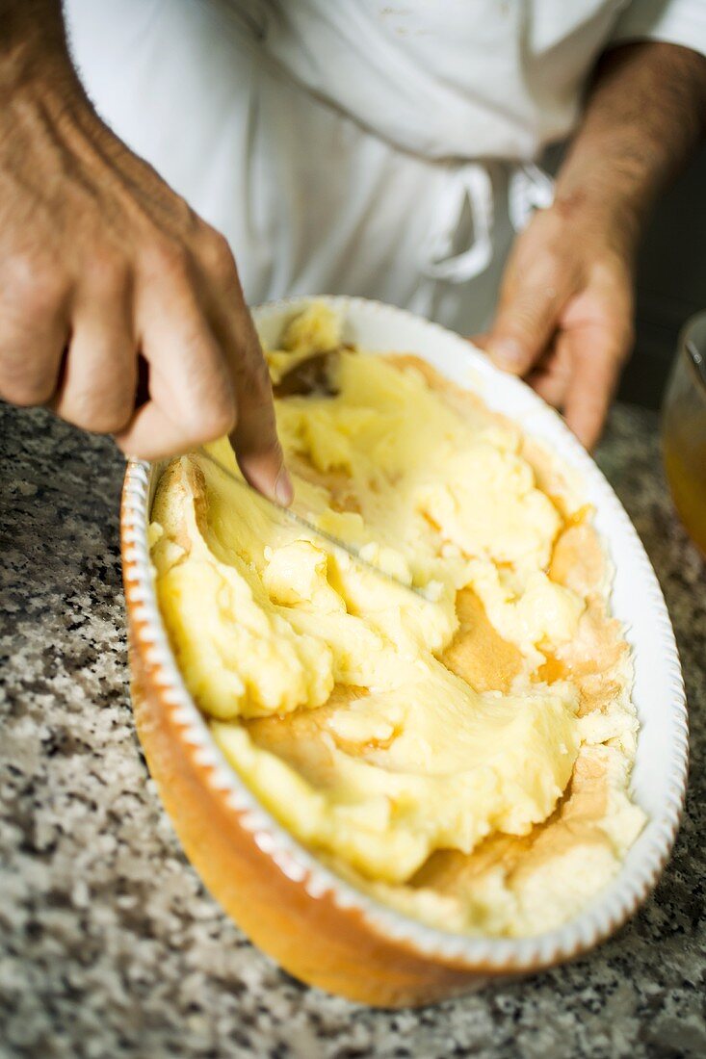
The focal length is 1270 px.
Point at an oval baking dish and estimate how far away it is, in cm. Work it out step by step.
Location: (274, 859)
Edge pixels: (333, 992), (486, 361)
Size in the image = √((486 − 333)² + (992 − 361)²) = 649 px
Real size ≈ 24.4 cm
Depth = focal length × real size / size in the image = 1270 × 24.4 / 649 = 47.7 cm
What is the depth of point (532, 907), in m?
0.487
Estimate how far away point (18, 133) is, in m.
0.483
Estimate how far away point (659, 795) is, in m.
0.539
